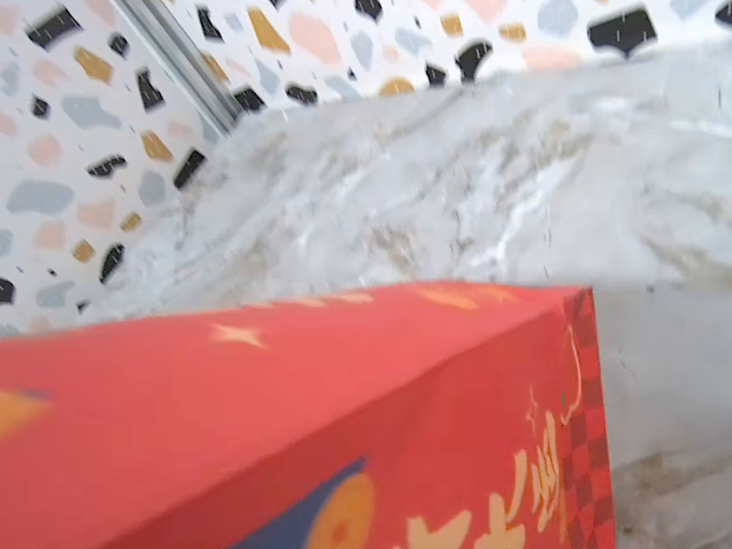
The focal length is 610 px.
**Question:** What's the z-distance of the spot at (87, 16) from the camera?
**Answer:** Approximately 0.761 m.

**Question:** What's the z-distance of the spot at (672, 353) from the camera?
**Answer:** Approximately 0.291 m.

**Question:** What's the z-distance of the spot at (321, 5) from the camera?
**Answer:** Approximately 0.661 m.

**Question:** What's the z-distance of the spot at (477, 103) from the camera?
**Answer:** Approximately 0.553 m.

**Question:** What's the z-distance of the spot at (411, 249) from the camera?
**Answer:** Approximately 0.469 m.

